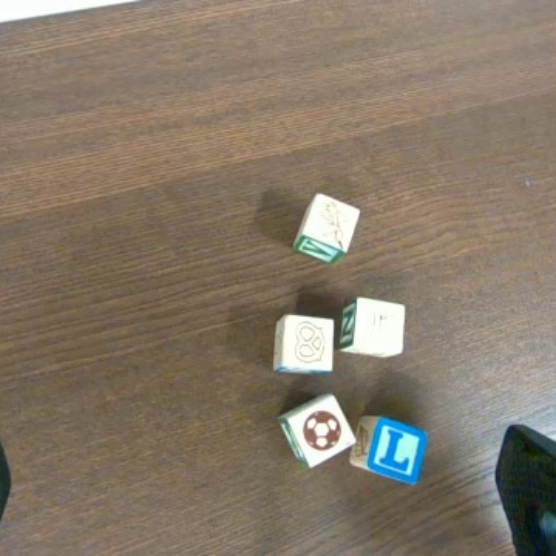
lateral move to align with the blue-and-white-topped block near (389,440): right: 0.076 m
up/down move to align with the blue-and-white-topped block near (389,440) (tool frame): down: 0.134 m
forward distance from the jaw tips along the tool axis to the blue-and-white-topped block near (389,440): 0.143 m
